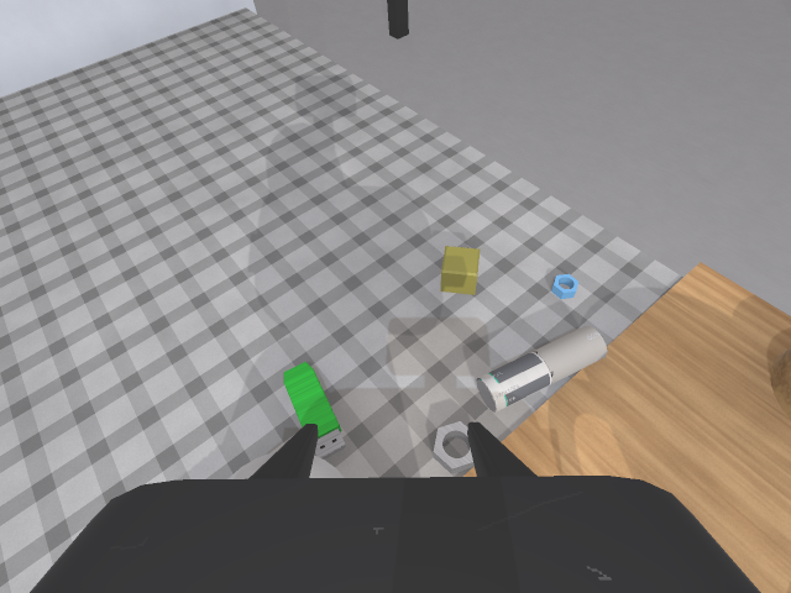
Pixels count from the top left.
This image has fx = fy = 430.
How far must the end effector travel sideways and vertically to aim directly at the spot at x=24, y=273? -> Roughly 0.249 m to the left and 0.008 m up.
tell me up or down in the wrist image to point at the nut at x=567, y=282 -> Move up in the image.
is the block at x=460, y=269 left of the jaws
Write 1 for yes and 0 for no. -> 0
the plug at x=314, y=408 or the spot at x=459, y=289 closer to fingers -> The answer is the plug at x=314, y=408.
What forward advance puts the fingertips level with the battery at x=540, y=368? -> It's 0.074 m.
